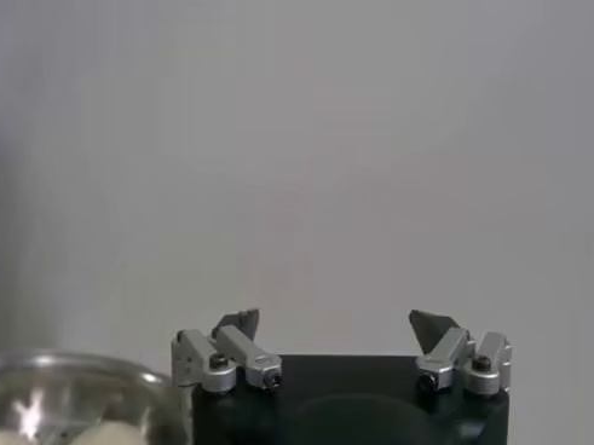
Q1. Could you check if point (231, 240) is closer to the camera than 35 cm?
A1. No.

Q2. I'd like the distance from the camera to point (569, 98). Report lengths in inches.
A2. Looks like 17.3 in.

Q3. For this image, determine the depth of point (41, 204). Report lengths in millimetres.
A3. I'd estimate 946 mm.

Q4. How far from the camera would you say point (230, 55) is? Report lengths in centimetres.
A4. Estimated at 68.9 cm.

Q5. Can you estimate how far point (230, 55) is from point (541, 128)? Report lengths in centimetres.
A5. Somewhere around 49.5 cm.

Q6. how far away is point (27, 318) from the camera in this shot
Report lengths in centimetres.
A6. Looks like 85.6 cm.

